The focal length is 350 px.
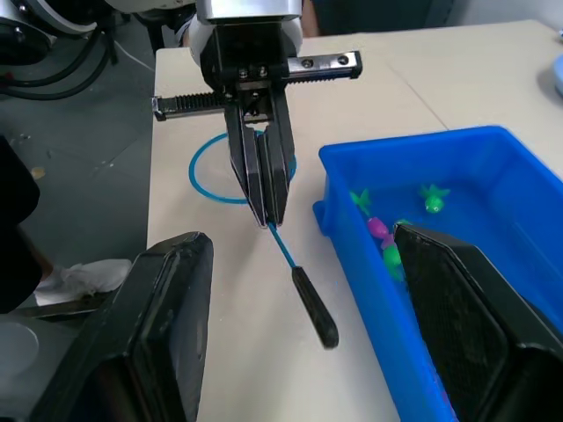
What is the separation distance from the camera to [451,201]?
0.368 meters

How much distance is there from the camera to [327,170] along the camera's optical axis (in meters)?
0.298

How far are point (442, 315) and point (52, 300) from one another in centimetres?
110.5

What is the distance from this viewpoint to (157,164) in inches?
16.26

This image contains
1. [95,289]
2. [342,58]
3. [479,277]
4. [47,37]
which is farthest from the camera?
[95,289]

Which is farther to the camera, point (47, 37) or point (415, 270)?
point (47, 37)

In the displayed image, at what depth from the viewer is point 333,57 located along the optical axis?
0.644ft

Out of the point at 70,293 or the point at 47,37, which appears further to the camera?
the point at 70,293

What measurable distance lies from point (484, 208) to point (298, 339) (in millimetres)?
242

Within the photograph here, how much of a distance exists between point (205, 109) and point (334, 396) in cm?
22.8

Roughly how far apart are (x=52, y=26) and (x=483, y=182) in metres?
0.431

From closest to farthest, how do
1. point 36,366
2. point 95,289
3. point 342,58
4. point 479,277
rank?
point 479,277 < point 342,58 < point 36,366 < point 95,289

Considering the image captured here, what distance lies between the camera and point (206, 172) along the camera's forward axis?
0.406m

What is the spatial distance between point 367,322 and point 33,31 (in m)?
0.351

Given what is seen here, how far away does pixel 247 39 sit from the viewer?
17.9 centimetres

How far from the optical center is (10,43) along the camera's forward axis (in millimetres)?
258

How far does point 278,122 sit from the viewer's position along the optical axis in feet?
0.626

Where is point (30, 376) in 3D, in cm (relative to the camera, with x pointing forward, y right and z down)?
(38.3, -28.4, 19.0)

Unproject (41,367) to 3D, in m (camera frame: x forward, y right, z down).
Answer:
(0.399, -0.282, 0.187)

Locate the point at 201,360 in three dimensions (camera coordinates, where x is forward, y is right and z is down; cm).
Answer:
(7.5, -1.8, 3.3)

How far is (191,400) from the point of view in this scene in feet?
0.215

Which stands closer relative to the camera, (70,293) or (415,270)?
(415,270)

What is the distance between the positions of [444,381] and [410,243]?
0.109 feet
